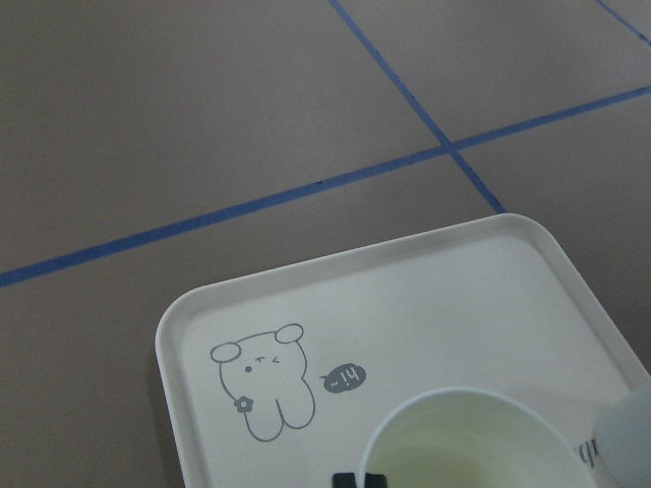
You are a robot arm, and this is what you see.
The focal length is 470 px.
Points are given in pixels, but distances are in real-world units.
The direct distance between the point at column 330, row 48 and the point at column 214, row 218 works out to 24.2 cm.
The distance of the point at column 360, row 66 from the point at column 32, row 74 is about 29.2 cm.
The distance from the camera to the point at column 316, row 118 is 42.1 cm.
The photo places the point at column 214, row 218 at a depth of 34.4 cm.
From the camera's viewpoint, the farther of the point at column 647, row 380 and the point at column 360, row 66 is the point at column 360, row 66.
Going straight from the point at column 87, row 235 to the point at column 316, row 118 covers 21.3 cm.
